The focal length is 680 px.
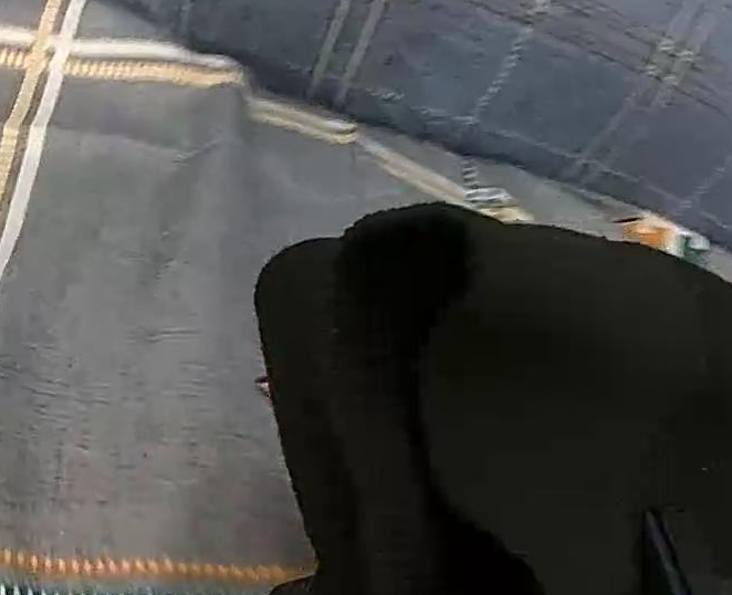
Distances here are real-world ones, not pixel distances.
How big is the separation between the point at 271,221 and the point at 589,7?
17.6cm

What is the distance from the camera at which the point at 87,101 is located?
0.808ft

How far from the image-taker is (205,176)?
0.249 metres

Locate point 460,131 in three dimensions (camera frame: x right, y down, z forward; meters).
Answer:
(0.047, -0.087, 0.343)

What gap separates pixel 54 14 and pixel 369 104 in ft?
0.521

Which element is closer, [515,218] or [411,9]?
[411,9]

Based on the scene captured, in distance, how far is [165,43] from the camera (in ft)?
0.892

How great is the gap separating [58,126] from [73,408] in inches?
4.49

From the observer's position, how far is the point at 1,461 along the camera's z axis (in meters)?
0.165

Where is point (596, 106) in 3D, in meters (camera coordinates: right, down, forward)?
(0.116, -0.101, 0.329)

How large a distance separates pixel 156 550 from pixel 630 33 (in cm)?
29.7

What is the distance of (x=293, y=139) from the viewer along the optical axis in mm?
290

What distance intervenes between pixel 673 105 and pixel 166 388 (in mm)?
288

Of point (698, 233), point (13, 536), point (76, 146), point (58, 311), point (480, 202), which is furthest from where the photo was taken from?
point (698, 233)

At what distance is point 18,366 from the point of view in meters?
0.180

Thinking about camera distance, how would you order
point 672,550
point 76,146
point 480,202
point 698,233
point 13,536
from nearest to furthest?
point 672,550, point 13,536, point 76,146, point 480,202, point 698,233

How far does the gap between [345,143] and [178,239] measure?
0.353 ft

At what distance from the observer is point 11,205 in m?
0.212

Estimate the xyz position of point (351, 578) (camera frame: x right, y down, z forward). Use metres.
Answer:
(-0.003, 0.041, 0.094)

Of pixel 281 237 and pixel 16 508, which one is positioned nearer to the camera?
pixel 16 508

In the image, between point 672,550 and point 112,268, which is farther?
point 112,268

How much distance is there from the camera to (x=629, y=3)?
28.5 cm

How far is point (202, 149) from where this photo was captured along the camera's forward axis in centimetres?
25.4
